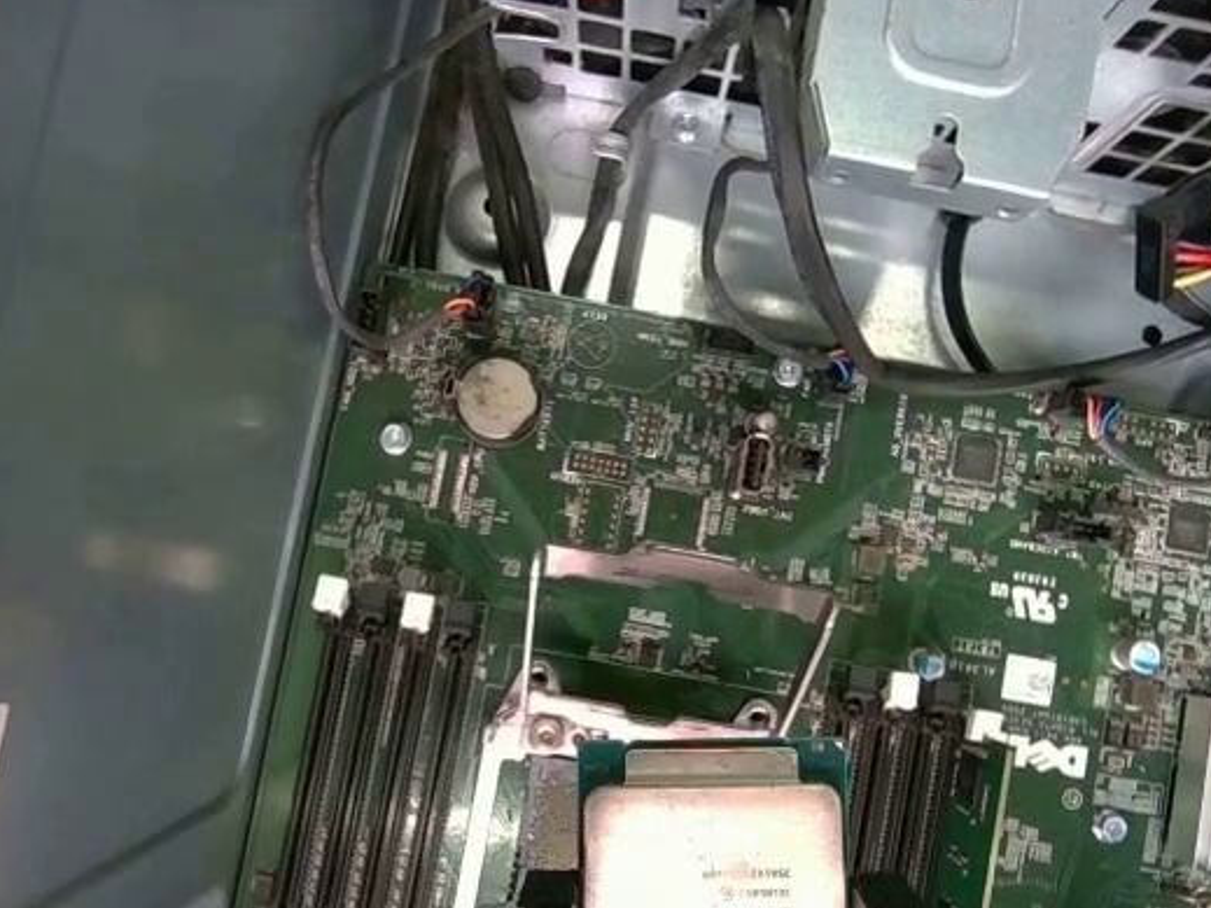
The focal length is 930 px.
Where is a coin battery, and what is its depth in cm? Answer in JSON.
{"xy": [493, 400], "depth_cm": 22.8}
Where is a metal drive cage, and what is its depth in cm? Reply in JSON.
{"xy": [1023, 54], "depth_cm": 15.8}
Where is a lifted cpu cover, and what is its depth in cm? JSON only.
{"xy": [682, 575], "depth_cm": 23.2}
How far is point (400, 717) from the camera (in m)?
0.225
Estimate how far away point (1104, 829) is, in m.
0.230
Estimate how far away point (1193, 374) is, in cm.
25.4
